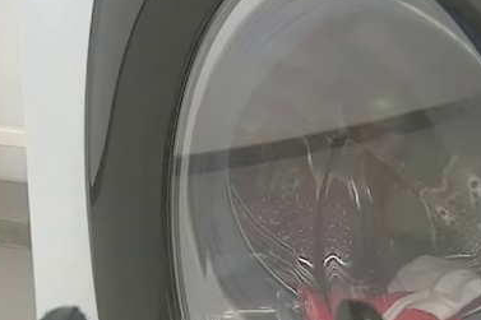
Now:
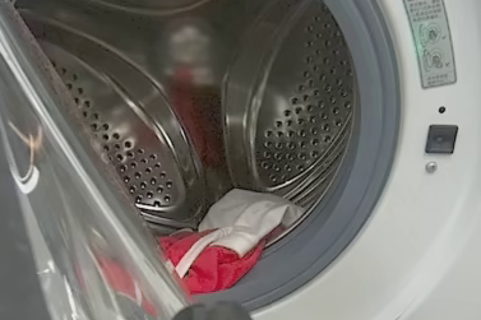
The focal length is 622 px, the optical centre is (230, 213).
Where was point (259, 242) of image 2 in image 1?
[463, 313]
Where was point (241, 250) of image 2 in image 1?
[446, 318]
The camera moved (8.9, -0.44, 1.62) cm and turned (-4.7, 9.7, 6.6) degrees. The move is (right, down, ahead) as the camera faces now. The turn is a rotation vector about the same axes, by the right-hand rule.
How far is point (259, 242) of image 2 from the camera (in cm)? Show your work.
In image 1: (463, 313)
Lens distortion: small
Corrected for the turn = (463, 313) rotated by (4.7, -9.7, -6.6) degrees = (354, 238)
Parallax in x = 354 - 259 = 95 px
Pixels from centre = 354 - 230 = 124 px
Depth = (focal length · move right - pixels from centre · move ahead) / parallax = (622 · 8.9 - 124 · 1.62) / 95 = (5535.8 - 200.88) / 95 = 5334.92 / 95 = 56.2 cm
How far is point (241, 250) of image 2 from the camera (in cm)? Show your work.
In image 1: (446, 318)
Lens distortion: small
Corrected for the turn = (446, 318) rotated by (4.7, -9.7, -6.6) degrees = (339, 244)
Parallax in x = 339 - 241 = 98 px
Pixels from centre = 339 - 230 = 109 px
Depth = (focal length · move right - pixels from centre · move ahead) / parallax = (622 · 8.9 - 109 · 1.62) / 98 = (5535.8 - 176.58) / 98 = 5359.22 / 98 = 54.7 cm
